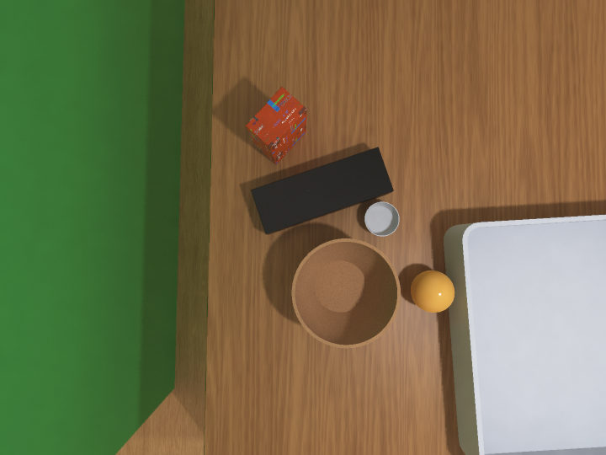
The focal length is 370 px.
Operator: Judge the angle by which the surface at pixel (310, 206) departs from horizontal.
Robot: 0 degrees.
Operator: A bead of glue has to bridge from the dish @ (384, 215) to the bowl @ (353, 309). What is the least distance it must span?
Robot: 3.7 centimeters.
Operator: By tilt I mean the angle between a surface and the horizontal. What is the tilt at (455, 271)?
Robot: 90 degrees.
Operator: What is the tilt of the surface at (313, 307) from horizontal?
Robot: 60 degrees.
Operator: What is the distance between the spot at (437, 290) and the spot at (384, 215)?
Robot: 14.8 centimeters.
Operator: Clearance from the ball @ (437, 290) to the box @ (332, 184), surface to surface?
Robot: 13.9 centimeters.
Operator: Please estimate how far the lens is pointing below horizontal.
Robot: 88 degrees.
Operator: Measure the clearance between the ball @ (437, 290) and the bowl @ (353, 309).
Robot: 4.0 centimeters.
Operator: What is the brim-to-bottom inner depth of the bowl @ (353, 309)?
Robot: 8.1 centimeters.
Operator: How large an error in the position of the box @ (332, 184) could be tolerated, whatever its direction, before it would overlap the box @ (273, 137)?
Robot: 3.3 centimeters.
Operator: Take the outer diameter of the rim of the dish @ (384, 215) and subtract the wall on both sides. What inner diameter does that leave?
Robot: 5.5 centimeters.
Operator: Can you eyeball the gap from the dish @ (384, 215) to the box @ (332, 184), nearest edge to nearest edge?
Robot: 0.8 centimeters.
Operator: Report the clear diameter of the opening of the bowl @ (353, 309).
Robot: 15.0 centimeters.
